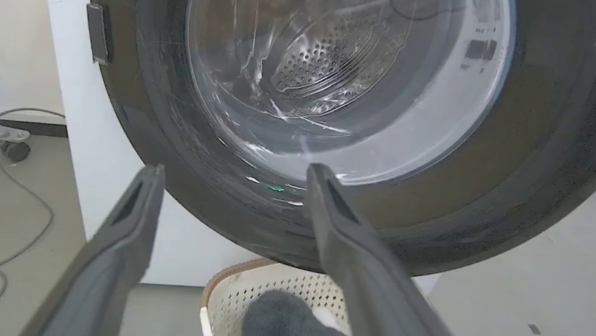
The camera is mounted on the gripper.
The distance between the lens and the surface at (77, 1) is 351 mm.
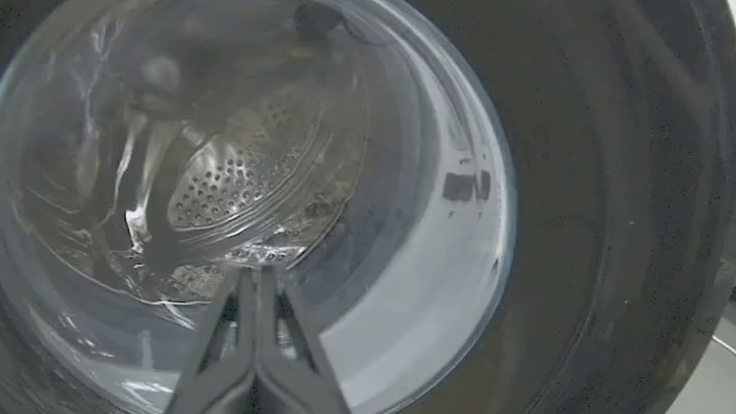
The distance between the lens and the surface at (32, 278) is 373 mm.
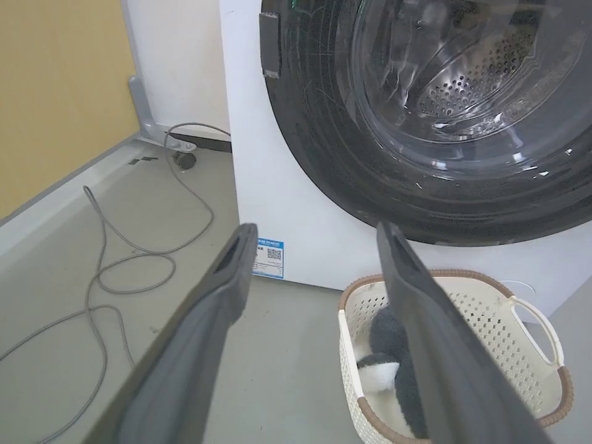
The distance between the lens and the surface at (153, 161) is 1052 mm.
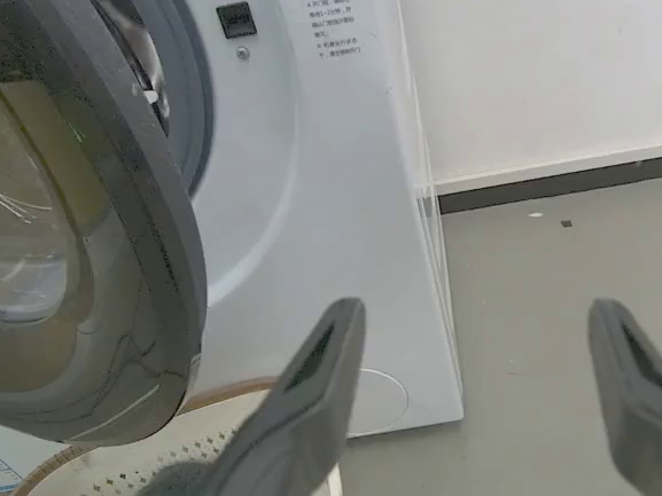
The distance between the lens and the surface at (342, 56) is 415 mm.
